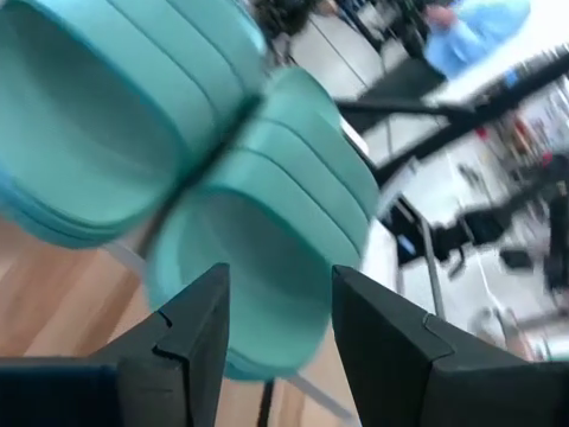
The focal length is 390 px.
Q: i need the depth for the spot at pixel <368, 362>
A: 8.0 centimeters
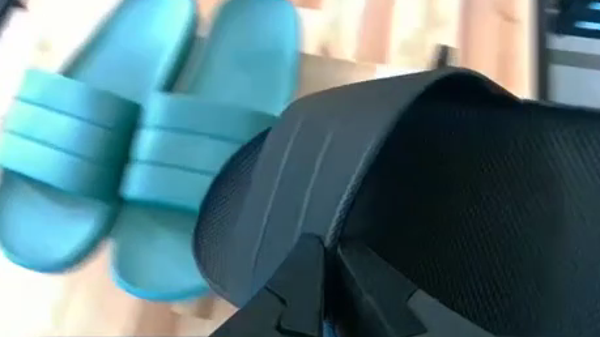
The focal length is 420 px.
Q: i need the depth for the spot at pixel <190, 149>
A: 27.3 centimeters
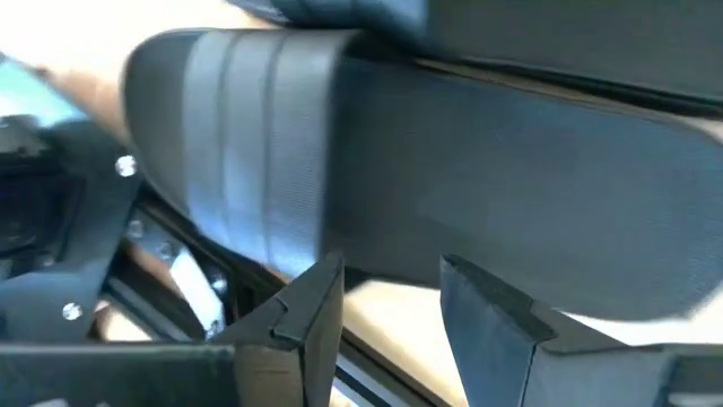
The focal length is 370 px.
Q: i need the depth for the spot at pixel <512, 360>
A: 6.4 centimeters
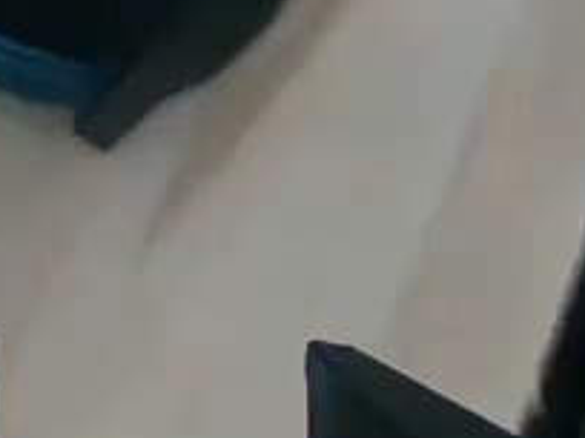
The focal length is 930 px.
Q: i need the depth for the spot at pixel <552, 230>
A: 33.1 centimeters
